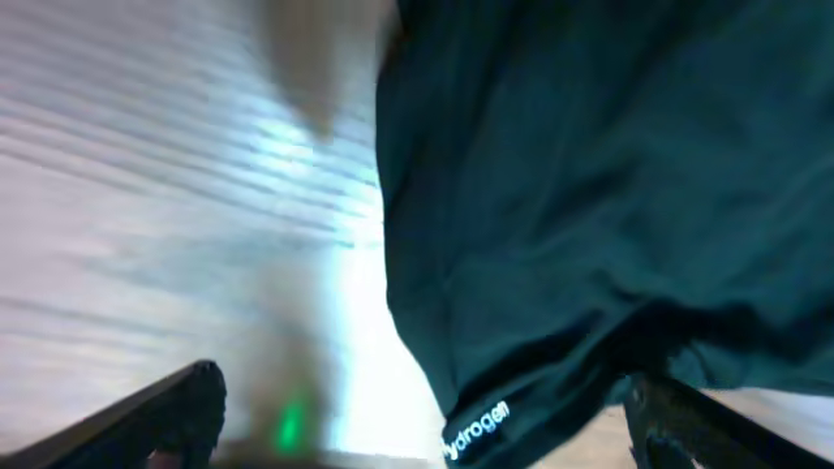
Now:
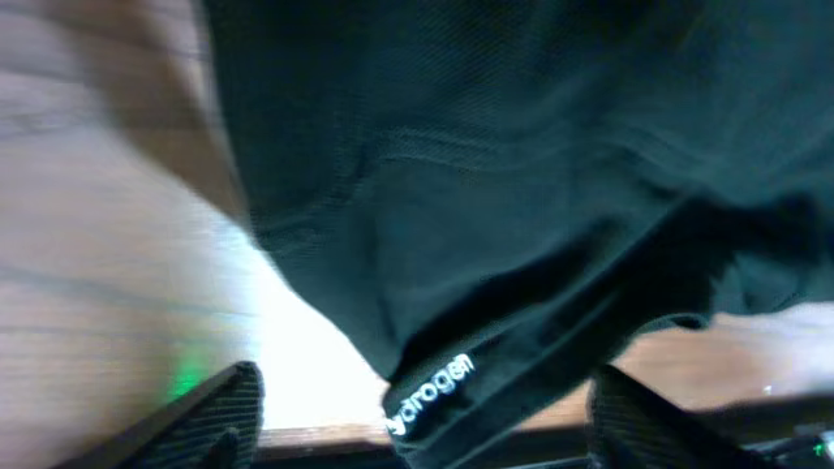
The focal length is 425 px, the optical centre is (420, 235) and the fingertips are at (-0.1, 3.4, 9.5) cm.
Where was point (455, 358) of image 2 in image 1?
[497, 405]
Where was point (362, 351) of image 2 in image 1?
[436, 393]
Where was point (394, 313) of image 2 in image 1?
[457, 365]
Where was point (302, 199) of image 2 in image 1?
[416, 287]
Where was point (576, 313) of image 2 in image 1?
[579, 375]
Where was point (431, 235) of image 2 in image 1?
[485, 311]
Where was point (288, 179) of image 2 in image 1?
[411, 274]
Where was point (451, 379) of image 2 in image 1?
[493, 422]
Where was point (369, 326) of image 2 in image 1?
[442, 374]
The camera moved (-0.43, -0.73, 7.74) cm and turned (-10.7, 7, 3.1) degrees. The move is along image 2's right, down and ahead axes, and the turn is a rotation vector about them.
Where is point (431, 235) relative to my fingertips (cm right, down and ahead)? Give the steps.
Same point in image 1: (485, 311)
Lens distortion: small
With the camera's turn undone = (485, 311) rotated by (10.7, -7, -3.1) degrees = (434, 228)
Shift in y = 228 - 235 = -7 px, too small to triangulate
Estimated depth ~ 11.3 cm
Right of the camera = (x - centre x) * depth / focal length = (431 - 420) * 11.3 / 425 = 0.3 cm
Down from the camera = (y - centre y) * depth / focal length = (235 - 235) * 11.3 / 425 = 0.0 cm
From the fingertips = (right, down, depth) - fingertips = (0.3, 0.0, 11.3) - (-0.1, 3.4, 9.5) = (0.4, -3.4, 1.8) cm
Would closing now pinch that exact spot? no
